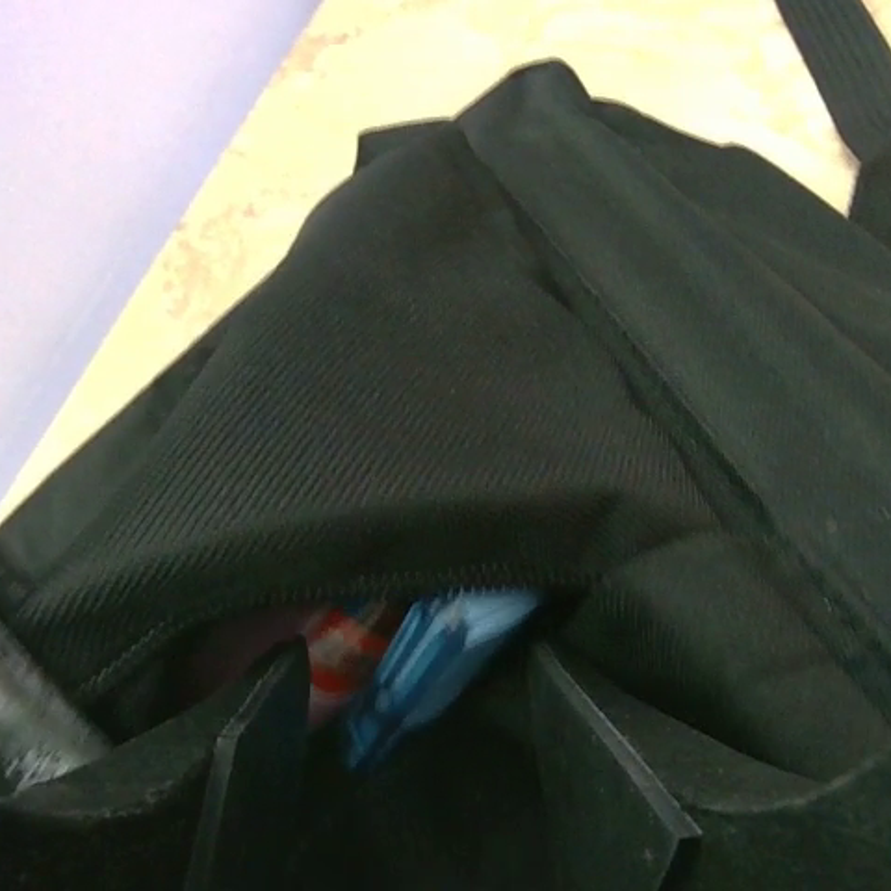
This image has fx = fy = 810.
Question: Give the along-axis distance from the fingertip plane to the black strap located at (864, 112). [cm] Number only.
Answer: 20.6

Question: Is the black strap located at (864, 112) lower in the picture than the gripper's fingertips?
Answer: no

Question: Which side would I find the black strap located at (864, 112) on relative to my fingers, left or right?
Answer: right

